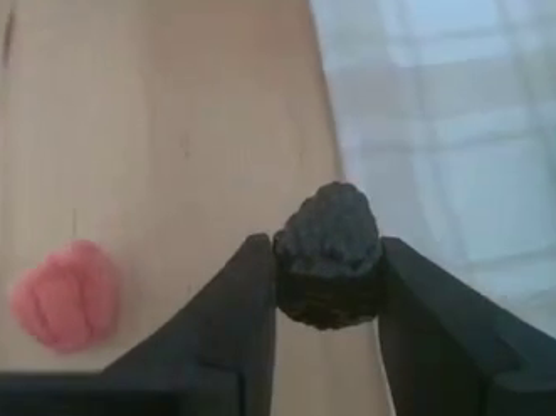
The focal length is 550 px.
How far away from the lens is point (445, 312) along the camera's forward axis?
0.074 metres

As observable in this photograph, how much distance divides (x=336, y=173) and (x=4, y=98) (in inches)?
4.73

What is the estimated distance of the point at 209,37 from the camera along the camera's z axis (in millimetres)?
194

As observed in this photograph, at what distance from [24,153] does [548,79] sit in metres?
0.180

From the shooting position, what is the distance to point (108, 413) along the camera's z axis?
3.4 cm

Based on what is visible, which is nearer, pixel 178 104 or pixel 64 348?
pixel 64 348

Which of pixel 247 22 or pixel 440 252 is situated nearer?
pixel 440 252

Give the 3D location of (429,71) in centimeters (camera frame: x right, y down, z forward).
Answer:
(5.1, -4.6, 18.1)

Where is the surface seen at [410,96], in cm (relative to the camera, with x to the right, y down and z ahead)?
(4.4, -3.7, 17.9)

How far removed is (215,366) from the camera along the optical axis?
60 millimetres

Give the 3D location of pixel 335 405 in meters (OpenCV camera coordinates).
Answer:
(0.017, 0.060, 0.169)

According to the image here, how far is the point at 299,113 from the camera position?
0.609 ft

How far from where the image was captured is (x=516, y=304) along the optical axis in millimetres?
164

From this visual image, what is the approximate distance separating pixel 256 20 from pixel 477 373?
0.161 metres

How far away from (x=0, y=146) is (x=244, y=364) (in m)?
0.160

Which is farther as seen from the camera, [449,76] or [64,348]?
[449,76]

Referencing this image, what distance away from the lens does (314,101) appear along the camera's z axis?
0.187 metres

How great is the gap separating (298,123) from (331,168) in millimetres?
20

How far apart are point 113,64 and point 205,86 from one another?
0.035 metres

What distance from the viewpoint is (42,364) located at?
0.170 meters

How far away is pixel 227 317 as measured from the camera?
0.234 ft
